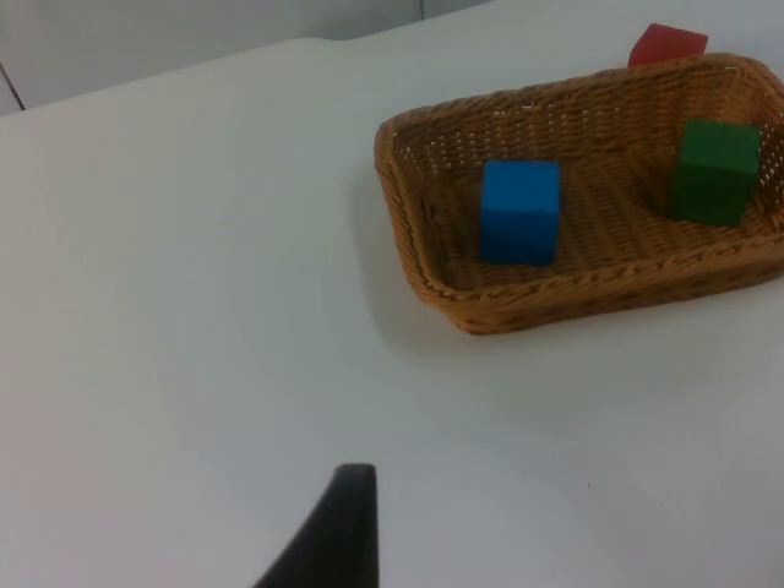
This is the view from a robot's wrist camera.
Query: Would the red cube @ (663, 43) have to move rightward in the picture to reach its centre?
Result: no
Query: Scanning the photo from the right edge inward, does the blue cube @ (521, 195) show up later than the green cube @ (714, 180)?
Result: yes
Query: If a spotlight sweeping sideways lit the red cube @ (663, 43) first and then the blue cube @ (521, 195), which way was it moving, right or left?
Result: left
